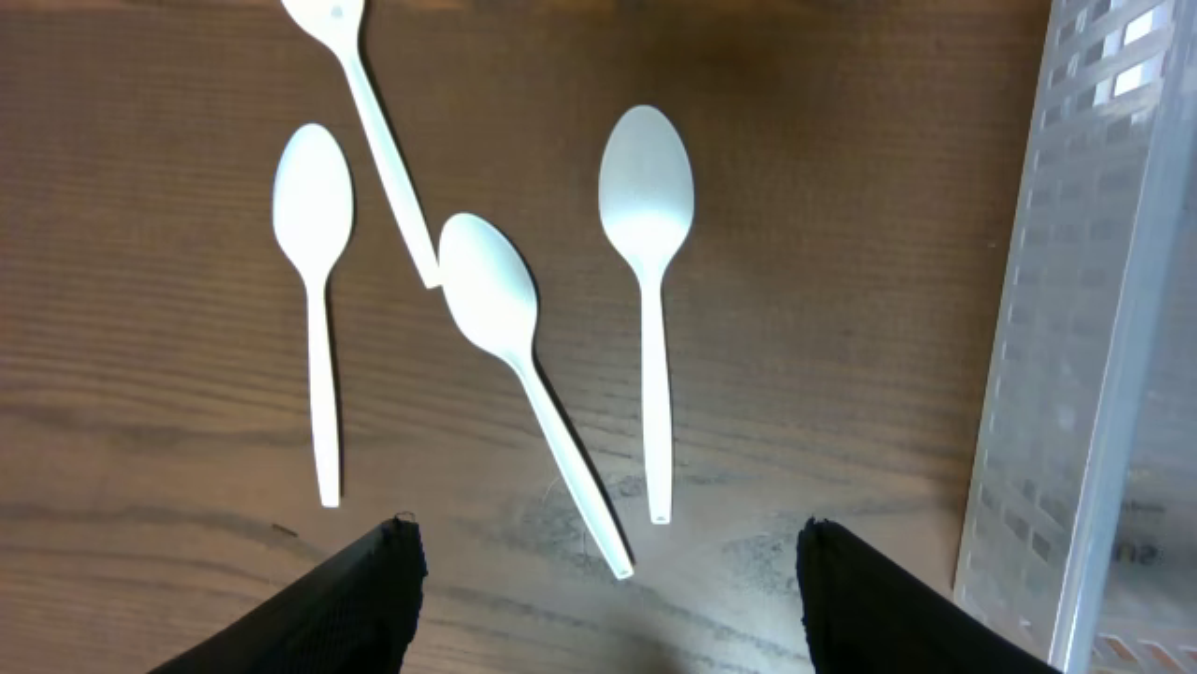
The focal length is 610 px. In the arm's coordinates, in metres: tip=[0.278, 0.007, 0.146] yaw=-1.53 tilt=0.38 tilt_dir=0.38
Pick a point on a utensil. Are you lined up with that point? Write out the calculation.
Utensil: at (646, 180)
Spot straight below the gripper: (652, 383)
Gap right in the picture ≈ -0.004 m
Gap up in the picture ≈ 0.082 m
Picture right, in the arm's axes = (cos(yaw), sin(yaw)) = (cos(-1.53), sin(-1.53)) = (0.041, -0.999)
Picture up, in the arm's axes = (-sin(yaw), cos(yaw)) = (0.999, 0.041)
Move = gap right × picture right + gap up × picture up = -0.004 × (0.041, -0.999) + 0.082 × (0.999, 0.041) = (0.082, 0.007) m
Goal = tip + move = (0.278, 0.007) + (0.082, 0.007) = (0.360, 0.014) m
Distance to move = √(0.082² + 0.007²) = 0.082 m
Lined up (within 0.02 m)? 0.082 ≥ 0.02, so no
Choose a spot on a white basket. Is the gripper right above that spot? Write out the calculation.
White basket: at (1087, 455)
Spot straight below the gripper: (652, 383)
Gap right in the picture ≈ 0.115 m
Gap up in the picture ≈ -0.001 m
Picture right, in the arm's axes = (cos(yaw), sin(yaw)) = (cos(-1.53), sin(-1.53)) = (0.041, -0.999)
Picture up, in the arm's axes = (-sin(yaw), cos(yaw)) = (0.999, 0.041)
Move = gap right × picture right + gap up × picture up = 0.115 × (0.041, -0.999) + (-0.001) × (0.999, 0.041) = (0.004, -0.115) m
Goal = tip + move = (0.278, 0.007) + (0.004, -0.115) = (0.282, -0.108) m
Distance to move = √(0.004² + (-0.115)²) = 0.115 m
Lined up (within 0.02 m)? 0.115 ≥ 0.02, so no
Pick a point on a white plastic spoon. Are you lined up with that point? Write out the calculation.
White plastic spoon: at (313, 186)
Spot straight below the gripper: (652, 383)
Gap right in the picture ≈ -0.147 m
Gap up in the picture ≈ 0.082 m
Picture right, in the arm's axes = (cos(yaw), sin(yaw)) = (cos(-1.53), sin(-1.53)) = (0.041, -0.999)
Picture up, in the arm's axes = (-sin(yaw), cos(yaw)) = (0.999, 0.041)
Move = gap right × picture right + gap up × picture up = -0.147 × (0.041, -0.999) + 0.082 × (0.999, 0.041) = (0.076, 0.150) m
Goal = tip + move = (0.278, 0.007) + (0.076, 0.150) = (0.354, 0.157) m
Distance to move = √(0.076² + 0.150²) = 0.168 m
Lined up (within 0.02 m)? 0.168 ≥ 0.02, so no
